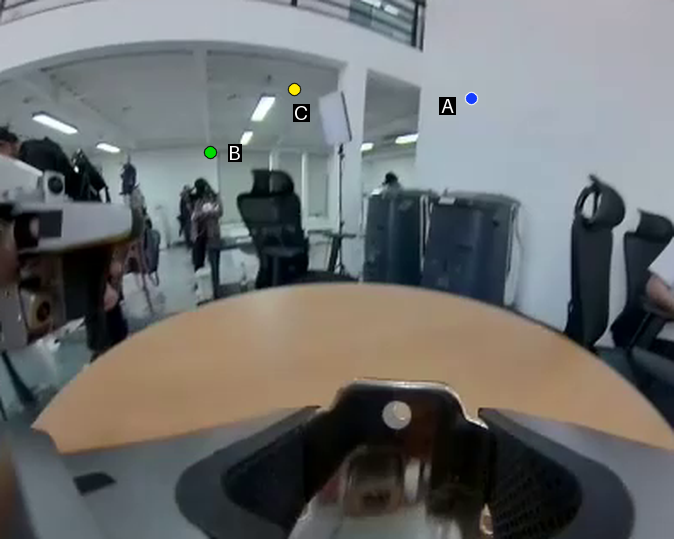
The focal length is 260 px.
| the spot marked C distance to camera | 368 cm. |
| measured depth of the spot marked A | 212 cm. |
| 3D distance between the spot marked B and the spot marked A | 660 cm. |
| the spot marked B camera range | 656 cm. |
